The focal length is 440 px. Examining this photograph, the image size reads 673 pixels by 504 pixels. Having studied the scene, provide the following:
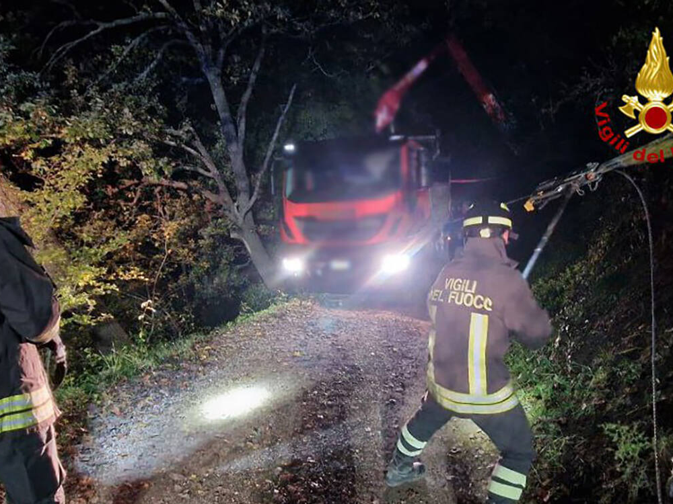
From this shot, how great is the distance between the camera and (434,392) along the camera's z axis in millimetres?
2926

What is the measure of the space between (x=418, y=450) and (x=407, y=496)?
1.41 feet

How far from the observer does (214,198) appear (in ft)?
36.2

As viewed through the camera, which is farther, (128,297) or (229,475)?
(128,297)

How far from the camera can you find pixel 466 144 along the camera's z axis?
49.7 ft

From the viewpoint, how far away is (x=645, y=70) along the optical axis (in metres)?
4.67

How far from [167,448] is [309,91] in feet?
33.5

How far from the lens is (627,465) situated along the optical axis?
2953 mm

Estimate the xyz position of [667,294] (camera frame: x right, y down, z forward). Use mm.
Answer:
(2681, 347, 3731)

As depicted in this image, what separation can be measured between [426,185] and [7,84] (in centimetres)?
717

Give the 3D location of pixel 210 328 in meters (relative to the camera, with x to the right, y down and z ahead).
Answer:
(-2.81, 1.71, 9.67)

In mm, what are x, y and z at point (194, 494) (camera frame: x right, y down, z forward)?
(-1096, 1870, 3359)

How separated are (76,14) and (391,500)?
10777mm

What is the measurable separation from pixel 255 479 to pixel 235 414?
109 cm

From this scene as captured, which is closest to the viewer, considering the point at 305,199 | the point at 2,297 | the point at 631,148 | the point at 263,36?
the point at 2,297

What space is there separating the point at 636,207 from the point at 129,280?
30.1ft

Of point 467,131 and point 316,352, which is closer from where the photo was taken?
point 316,352

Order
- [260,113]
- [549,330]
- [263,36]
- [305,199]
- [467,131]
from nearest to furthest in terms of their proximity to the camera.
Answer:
[549,330] < [305,199] < [263,36] < [260,113] < [467,131]

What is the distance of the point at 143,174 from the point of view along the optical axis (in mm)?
9318

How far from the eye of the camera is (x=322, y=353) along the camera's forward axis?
6.19 metres

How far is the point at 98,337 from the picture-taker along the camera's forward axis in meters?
7.20

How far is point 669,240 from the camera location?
13.2 feet

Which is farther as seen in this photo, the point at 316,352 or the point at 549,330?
the point at 316,352
